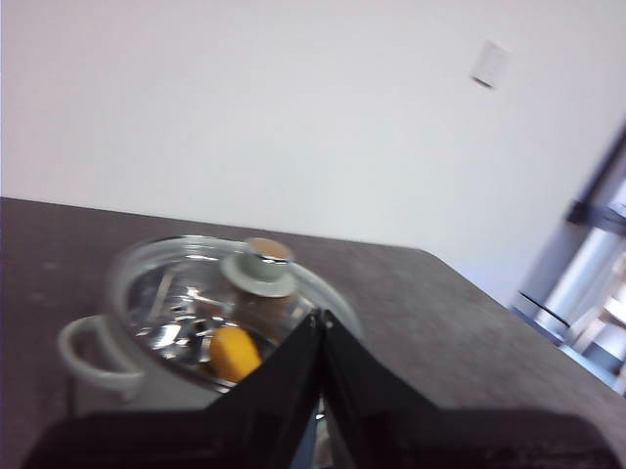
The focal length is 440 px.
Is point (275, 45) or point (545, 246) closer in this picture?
point (275, 45)

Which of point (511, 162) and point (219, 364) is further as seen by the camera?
point (511, 162)

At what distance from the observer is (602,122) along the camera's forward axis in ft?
4.566

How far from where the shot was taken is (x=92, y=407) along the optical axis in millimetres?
338

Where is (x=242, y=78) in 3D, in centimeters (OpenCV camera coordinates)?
(-13.8, -27.7, 78.7)

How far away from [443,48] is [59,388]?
36.28 inches

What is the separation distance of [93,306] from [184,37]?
0.441 m

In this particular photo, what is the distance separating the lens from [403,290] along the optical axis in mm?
936

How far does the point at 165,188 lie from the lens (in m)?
0.822

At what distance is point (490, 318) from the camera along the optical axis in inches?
38.38

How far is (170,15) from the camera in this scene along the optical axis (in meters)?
0.686

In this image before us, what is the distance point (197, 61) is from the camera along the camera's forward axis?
0.738m

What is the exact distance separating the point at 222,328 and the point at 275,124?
0.514m

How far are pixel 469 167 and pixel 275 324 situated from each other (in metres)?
0.880

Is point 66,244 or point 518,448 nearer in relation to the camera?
point 518,448

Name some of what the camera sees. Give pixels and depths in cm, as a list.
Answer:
- corn (233, 353): 42.3 cm

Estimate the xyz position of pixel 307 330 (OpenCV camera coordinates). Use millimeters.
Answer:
(-3, 25, 114)

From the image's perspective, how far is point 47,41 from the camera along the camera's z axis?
626mm
